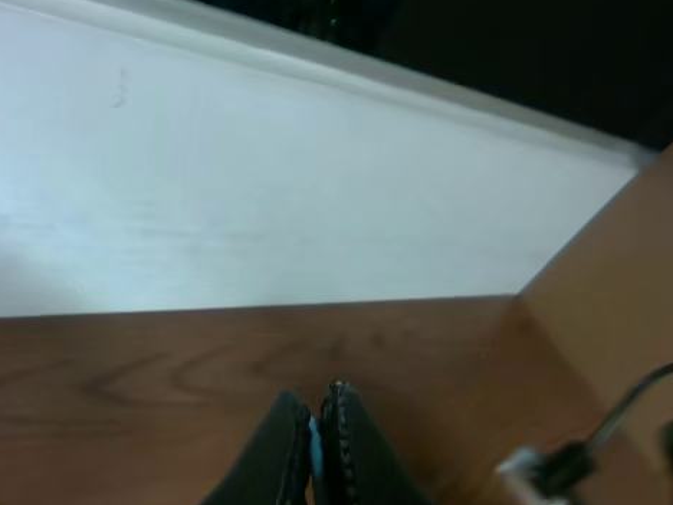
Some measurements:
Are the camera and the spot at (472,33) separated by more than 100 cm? No
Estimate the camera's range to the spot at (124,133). The spot at (124,133) appears at a camera distance of 41.3 cm.
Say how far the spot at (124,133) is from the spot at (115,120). The spot at (124,133) and the spot at (115,120) sit about 1.5 cm from each other.
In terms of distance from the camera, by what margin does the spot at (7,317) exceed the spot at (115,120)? How much farther the spot at (7,317) is than the spot at (115,120) from the camera: 10.9 cm.
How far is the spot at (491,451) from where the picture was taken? The distance between the lens and the spot at (491,451) is 70.3 cm.
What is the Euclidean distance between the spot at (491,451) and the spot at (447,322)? In the real scene, the spot at (491,451) and the spot at (447,322) are separated by 24.8 cm, point to point.
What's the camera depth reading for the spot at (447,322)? Seen from the camera, the spot at (447,322) lies at a depth of 88.8 cm.
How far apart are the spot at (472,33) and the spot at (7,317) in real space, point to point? distance from the spot at (472,33) to the spot at (7,317) is roughly 70.3 cm
